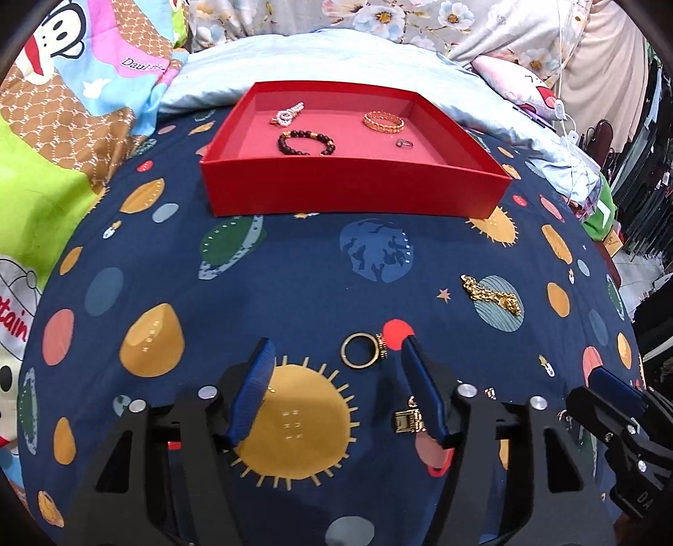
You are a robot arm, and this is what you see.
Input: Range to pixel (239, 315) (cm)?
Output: 13.9
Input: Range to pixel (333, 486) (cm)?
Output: 9.3
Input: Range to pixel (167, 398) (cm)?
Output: 10.5
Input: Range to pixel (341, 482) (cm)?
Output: 9.4
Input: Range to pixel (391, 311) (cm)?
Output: 15.2
